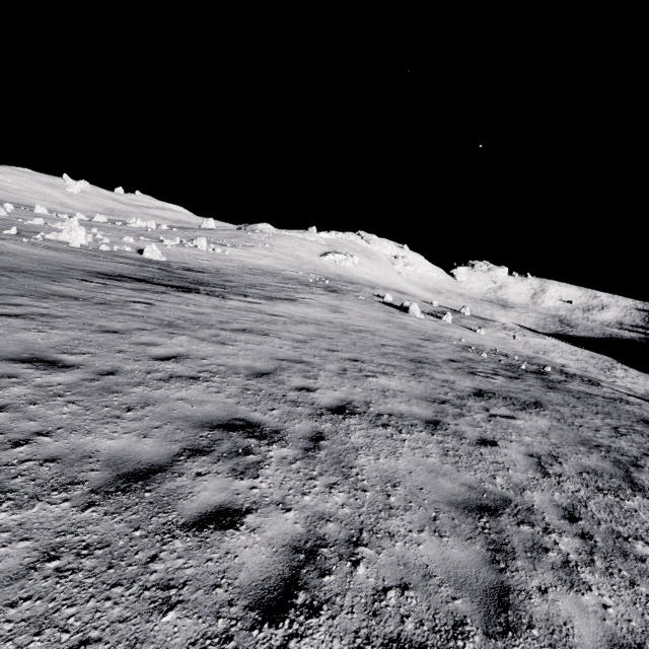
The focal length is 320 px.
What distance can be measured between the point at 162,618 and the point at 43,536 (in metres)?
1.37

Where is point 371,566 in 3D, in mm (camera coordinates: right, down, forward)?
(489, 2507, 3363)

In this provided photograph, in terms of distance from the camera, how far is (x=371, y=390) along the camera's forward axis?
8.42 meters

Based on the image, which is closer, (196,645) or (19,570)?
(196,645)

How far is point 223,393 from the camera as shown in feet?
20.9

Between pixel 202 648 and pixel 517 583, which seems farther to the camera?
pixel 517 583

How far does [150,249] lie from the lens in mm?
27328

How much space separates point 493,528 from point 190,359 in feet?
21.9

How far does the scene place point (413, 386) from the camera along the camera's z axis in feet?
31.3

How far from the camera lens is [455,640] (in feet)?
9.29

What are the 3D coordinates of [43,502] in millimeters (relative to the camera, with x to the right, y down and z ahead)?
(-2786, 1762, 3213)

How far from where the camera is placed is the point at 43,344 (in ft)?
22.0

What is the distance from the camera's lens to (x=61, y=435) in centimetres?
420

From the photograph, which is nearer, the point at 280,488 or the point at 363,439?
the point at 280,488

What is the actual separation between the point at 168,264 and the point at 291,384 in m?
22.8

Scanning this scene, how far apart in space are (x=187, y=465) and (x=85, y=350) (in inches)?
175

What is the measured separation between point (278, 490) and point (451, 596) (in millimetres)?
2150

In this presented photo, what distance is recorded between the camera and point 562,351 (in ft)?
113

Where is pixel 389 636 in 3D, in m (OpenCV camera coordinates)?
(0.55, 2.63, 2.74)

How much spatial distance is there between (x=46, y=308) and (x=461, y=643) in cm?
1125

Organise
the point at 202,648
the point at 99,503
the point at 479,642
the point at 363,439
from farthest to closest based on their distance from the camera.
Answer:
1. the point at 363,439
2. the point at 99,503
3. the point at 479,642
4. the point at 202,648

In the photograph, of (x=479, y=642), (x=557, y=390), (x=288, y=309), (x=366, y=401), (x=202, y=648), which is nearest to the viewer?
(x=202, y=648)

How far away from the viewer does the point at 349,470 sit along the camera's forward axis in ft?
16.1
